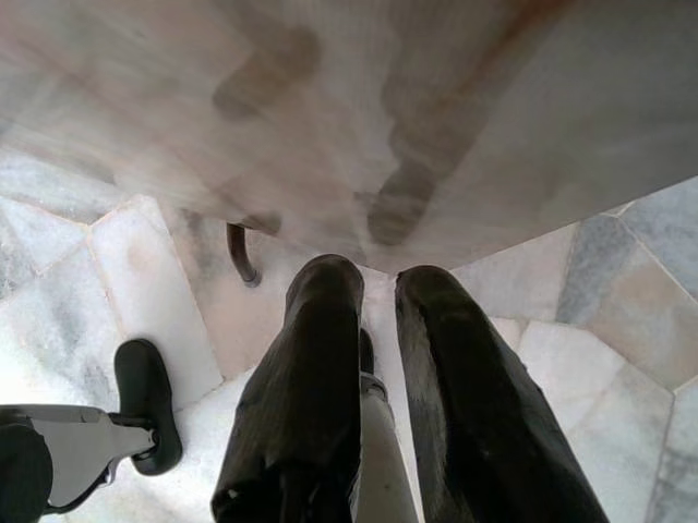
Q: What depth does the camera see pixel (450, 169) at, in centimeters? Round it. Number only.
A: 12
Q: Pixel (433, 344) — depth, in centimeters? Round it. Number only.
A: 7
Q: I'm trying to tell which is farther from the camera, pixel (31, 426) or pixel (584, 141).
A: pixel (31, 426)
Q: Could you estimate how far pixel (143, 211) is from the camera, in centimeters? Round it. Number only.
A: 64
Q: What's the depth to pixel (610, 351), in centimeters? Round it. Number only.
A: 63
Q: What's the range from the camera to pixel (501, 124), in centimeters? Round it. Number only.
A: 9
Q: Between pixel (143, 211) and pixel (501, 124), what's the distance, in centimeters? Round it. Number only.
A: 64
Q: Please estimate how far pixel (450, 169) lies from pixel (433, 344). (Unit: centimeters) Round it. Number only.
A: 7
